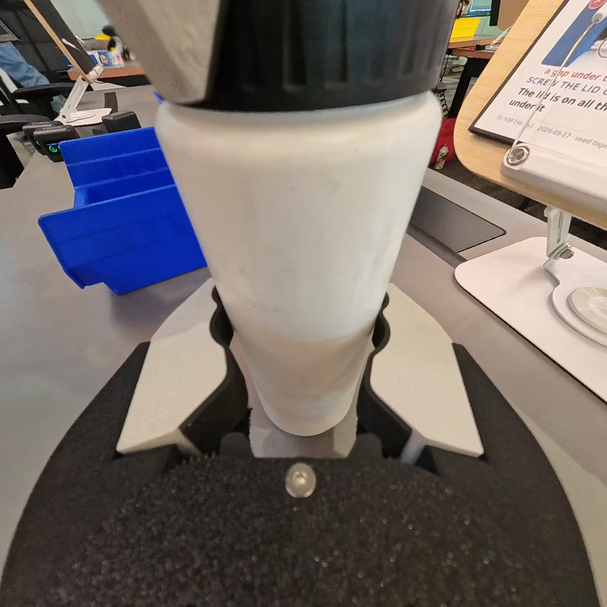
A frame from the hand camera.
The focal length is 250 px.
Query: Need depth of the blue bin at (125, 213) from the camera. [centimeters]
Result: I'd estimate 22.0 centimeters.
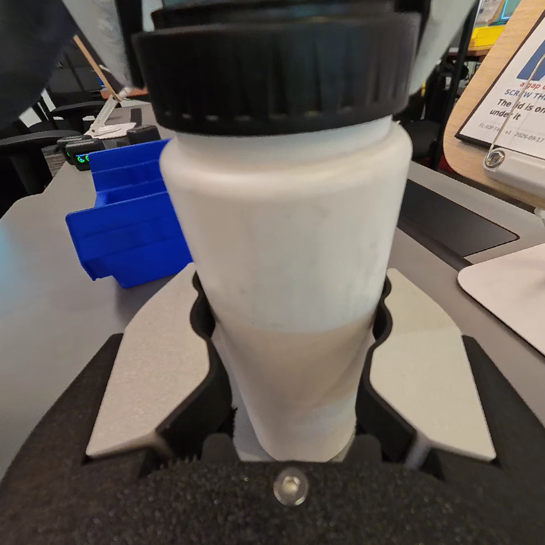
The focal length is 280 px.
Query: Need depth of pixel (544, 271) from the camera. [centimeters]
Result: I'd estimate 27.4 centimeters.
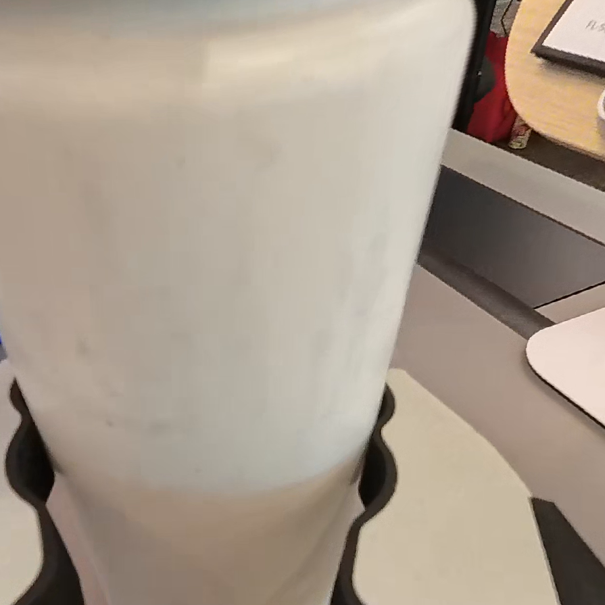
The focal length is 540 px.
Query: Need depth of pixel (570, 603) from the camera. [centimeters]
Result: I'd estimate 7.1 centimeters.
